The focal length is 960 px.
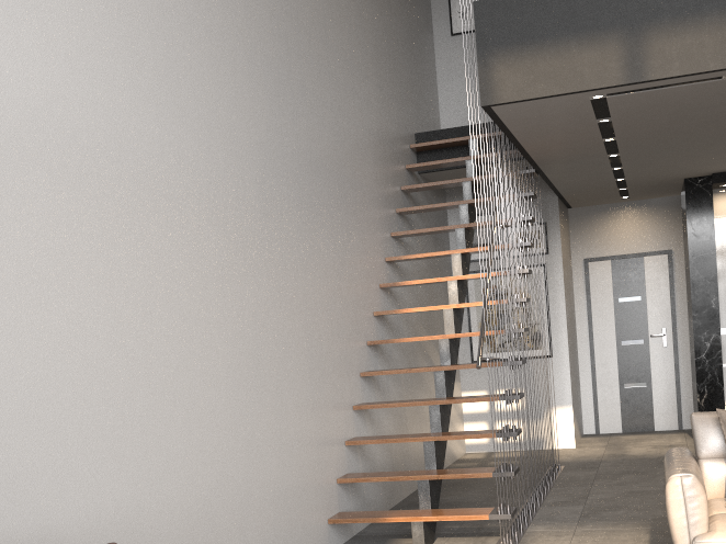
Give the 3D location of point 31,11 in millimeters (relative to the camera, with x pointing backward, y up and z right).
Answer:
(-3642, 928, -1200)

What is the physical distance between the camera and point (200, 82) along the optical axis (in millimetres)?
4944

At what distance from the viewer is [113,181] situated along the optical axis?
13.2 ft

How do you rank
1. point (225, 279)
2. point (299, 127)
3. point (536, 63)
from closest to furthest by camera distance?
point (225, 279), point (536, 63), point (299, 127)

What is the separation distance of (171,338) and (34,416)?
1072mm

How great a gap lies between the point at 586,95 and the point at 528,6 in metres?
0.61

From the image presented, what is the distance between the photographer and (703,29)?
5.48m

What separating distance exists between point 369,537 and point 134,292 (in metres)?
3.02

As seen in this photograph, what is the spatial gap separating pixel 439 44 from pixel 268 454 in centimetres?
656

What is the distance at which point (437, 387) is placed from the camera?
6.79 metres

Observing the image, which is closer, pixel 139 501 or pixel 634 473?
pixel 139 501

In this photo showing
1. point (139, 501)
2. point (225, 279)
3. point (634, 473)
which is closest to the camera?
point (139, 501)

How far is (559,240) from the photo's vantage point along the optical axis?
33.5 feet

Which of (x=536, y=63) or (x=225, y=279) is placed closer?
(x=225, y=279)

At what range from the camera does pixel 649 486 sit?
24.3 ft

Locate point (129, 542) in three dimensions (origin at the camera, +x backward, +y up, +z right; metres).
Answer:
(-3.77, -1.09, -0.94)

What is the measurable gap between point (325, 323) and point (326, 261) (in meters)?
0.43

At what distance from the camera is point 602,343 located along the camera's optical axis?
1116cm

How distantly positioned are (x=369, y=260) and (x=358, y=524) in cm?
207

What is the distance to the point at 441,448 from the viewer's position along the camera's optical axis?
6476 millimetres

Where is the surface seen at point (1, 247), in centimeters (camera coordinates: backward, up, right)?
(-328, 8, -122)

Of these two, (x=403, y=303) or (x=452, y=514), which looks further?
(x=403, y=303)

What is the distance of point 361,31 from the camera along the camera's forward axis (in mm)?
7930
